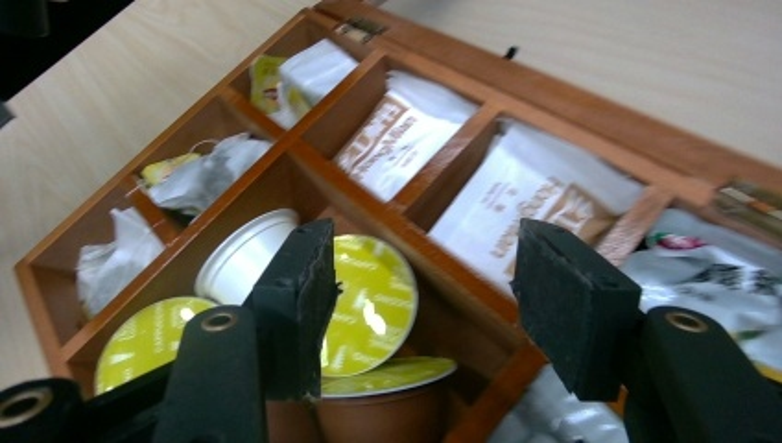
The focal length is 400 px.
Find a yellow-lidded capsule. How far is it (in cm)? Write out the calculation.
Location: (369, 299)
Edge pixels: (364, 371), (379, 240)
Apparent size = sqrt((379 - 364)**2 + (371 - 240)**2) = 132 px
Physical size ~ 4.7 cm
Depth = focal length * physical size / apparent size = 400 * 4.7 / 132 = 14.2 cm
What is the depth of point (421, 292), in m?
0.151
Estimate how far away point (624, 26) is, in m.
0.216
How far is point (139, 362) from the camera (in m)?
0.153
